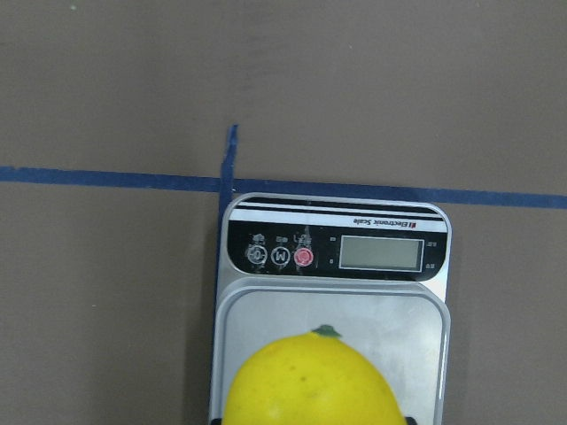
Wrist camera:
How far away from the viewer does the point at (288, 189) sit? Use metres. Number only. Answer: 0.276
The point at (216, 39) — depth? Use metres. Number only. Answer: 0.265
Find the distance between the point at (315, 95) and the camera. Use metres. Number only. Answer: 0.273
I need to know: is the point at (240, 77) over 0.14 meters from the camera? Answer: Yes.
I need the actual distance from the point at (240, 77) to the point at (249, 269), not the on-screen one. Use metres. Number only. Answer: 0.125
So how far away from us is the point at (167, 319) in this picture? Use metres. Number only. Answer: 0.277
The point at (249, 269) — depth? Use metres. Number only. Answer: 0.258
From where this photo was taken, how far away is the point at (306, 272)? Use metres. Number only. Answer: 0.259
